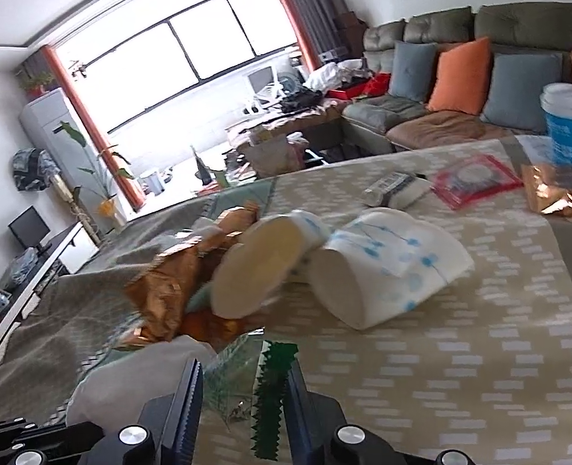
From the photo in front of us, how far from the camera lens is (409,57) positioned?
1.902 meters

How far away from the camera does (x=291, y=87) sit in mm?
4068

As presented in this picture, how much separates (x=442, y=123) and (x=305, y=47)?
8.255 feet

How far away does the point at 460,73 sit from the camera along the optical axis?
144.2cm

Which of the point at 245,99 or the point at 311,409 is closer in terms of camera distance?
the point at 311,409

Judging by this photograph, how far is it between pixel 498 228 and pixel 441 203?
0.207ft

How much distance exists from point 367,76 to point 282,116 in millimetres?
786

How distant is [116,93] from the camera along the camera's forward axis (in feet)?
14.347

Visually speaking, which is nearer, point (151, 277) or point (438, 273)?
point (438, 273)

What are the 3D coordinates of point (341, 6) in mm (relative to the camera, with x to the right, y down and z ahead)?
(667, -2445, 3185)

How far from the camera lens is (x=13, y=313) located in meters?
1.567

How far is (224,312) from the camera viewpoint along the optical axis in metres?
0.214

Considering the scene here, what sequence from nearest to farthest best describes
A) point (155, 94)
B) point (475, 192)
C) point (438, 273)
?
point (438, 273) < point (475, 192) < point (155, 94)

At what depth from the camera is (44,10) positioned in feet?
7.112

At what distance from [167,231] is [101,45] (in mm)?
4891

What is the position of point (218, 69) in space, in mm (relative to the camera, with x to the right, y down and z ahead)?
(-881, -2360, 4600)

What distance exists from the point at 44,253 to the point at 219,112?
3.181m

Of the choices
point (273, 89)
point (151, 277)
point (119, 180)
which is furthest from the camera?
point (273, 89)

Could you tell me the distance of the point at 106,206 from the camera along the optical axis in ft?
10.193

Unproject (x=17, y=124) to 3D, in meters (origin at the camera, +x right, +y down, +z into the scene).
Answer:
(-2.656, -1.235, 2.699)

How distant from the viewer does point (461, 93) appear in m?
1.464

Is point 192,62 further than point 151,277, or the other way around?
point 192,62

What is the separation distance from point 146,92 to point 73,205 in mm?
2384
